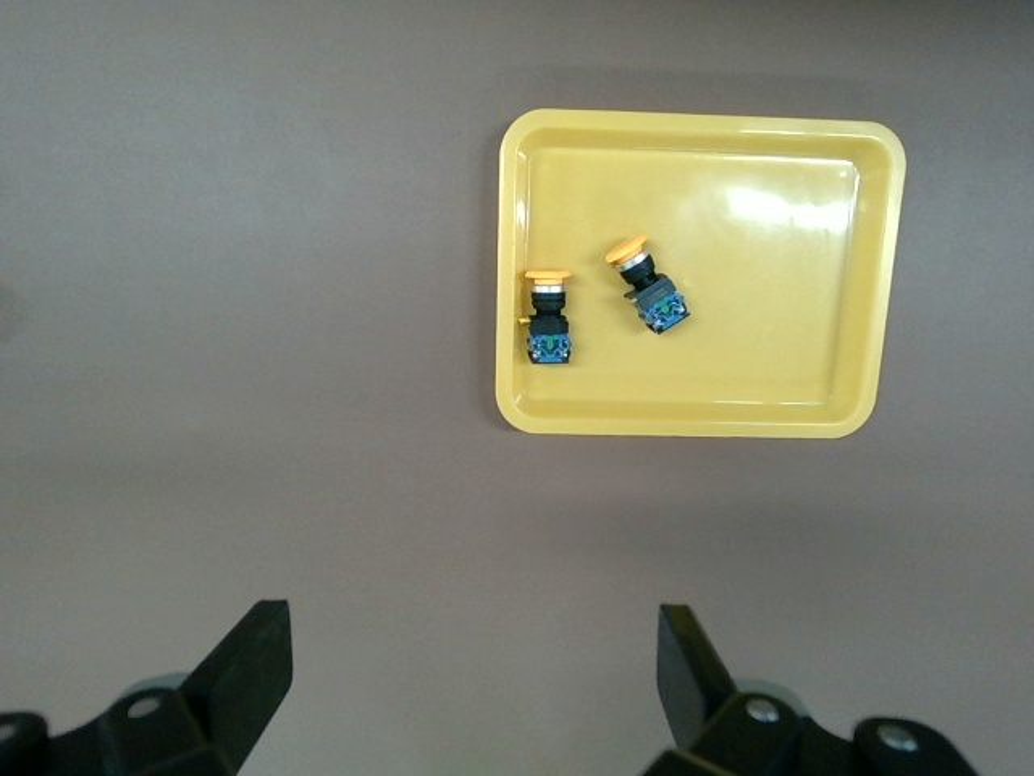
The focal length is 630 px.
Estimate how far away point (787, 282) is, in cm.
55.3
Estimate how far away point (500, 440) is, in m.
0.572
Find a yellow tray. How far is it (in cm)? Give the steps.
Position in the image: (697, 416)
Edges: (496, 269), (890, 281)
Apparent size = √((890 - 496)² + (281 - 269)²) = 394 px
Actual size ≈ 33.8 cm
Distance = focal length · actual size / apparent size = 630 · 33.8 / 394 = 54.0 cm
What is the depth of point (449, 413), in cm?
56.6
